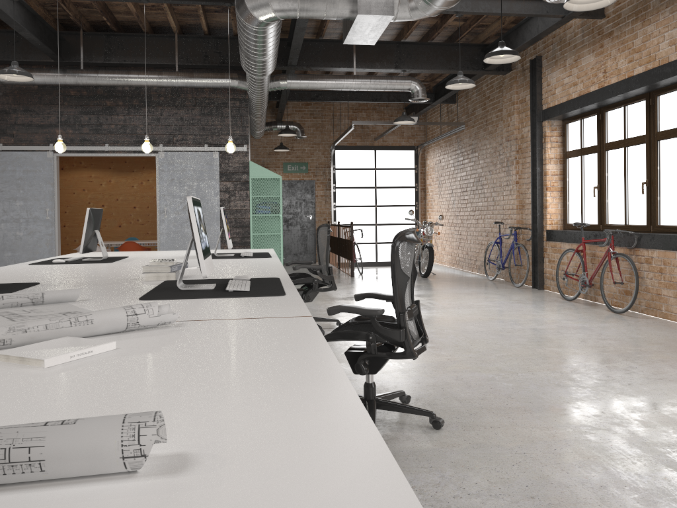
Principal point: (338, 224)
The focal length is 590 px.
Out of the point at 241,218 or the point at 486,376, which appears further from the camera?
the point at 241,218

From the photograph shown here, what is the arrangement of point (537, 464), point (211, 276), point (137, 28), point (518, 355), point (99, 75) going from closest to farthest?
point (537, 464) < point (211, 276) < point (518, 355) < point (99, 75) < point (137, 28)

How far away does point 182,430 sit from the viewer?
1033mm

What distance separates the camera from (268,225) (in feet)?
32.8

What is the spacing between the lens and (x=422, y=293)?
8717 mm

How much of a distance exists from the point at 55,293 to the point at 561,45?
7771 millimetres

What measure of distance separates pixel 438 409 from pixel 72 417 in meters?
2.70

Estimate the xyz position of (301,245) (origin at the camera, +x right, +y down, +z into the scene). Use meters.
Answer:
(-0.92, 0.52, 14.70)

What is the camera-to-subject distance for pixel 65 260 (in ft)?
17.4

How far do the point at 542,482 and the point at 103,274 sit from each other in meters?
3.06

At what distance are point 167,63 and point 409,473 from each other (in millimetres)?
7970

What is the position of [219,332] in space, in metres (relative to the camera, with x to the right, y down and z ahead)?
(-0.39, 0.35, 1.92)

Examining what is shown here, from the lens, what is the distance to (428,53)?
32.0 feet

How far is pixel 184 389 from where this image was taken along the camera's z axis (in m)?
1.28

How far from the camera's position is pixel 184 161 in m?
9.40

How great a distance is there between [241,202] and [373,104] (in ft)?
21.5

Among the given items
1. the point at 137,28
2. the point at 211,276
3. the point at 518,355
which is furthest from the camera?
the point at 137,28

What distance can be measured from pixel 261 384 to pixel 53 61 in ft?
29.7

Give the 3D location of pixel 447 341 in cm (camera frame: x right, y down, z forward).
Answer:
(100, 107, 533)

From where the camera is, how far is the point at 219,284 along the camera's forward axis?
129 inches

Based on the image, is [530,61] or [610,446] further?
[530,61]

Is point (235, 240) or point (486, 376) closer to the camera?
point (486, 376)

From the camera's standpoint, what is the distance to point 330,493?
79 cm
